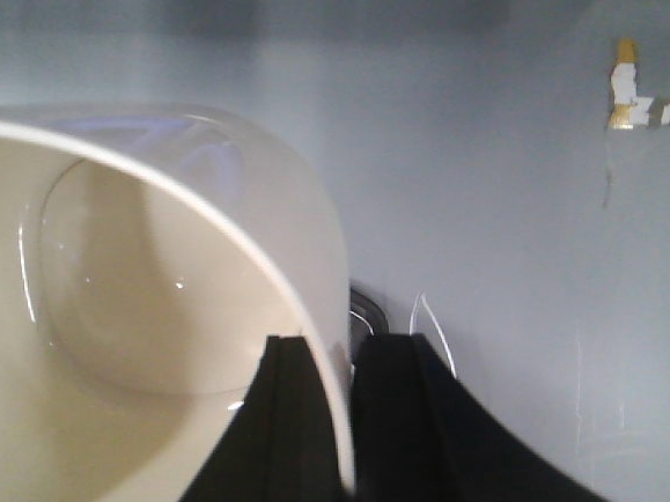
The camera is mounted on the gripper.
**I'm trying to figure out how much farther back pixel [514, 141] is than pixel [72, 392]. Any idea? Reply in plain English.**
About 83.2 cm further away.

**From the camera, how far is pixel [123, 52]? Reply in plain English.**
It's about 106.3 cm away.

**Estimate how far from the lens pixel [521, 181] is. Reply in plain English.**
It's about 104.2 cm away.

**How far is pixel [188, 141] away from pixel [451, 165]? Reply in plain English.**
97.8 cm

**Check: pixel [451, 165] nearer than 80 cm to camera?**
No

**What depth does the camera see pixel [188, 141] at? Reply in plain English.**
10.4 cm, roughly.

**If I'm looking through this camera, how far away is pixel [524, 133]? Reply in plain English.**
Somewhere near 103.8 cm.

